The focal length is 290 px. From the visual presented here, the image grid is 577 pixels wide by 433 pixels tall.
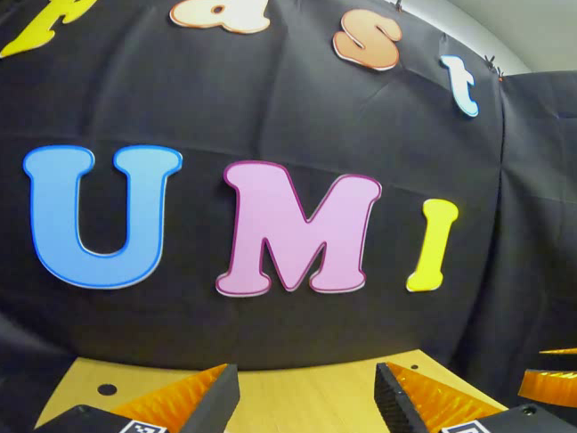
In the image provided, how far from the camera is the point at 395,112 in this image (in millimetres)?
633

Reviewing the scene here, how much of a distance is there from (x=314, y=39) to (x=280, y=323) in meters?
0.760

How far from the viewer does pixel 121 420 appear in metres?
0.059

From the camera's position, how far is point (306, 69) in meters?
0.552

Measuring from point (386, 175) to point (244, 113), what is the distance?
358mm

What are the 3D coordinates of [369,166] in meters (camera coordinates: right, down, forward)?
(0.182, -0.133, 0.631)

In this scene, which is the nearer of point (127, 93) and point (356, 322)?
point (127, 93)

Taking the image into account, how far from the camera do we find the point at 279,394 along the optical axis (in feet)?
1.923

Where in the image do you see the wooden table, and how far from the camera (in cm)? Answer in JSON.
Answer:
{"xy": [310, 411], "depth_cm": 52.5}

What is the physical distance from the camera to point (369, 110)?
2.006 ft

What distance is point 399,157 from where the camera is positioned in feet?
2.141

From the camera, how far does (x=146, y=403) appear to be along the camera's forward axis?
3.14 inches

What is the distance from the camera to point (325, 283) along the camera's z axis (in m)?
0.642

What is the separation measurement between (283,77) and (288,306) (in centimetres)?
57.4

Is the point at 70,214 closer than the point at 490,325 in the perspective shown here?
Yes

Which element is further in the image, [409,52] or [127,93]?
[409,52]

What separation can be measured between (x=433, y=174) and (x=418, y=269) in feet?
0.982

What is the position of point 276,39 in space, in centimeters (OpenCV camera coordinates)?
(-3.8, -44.3, 52.2)
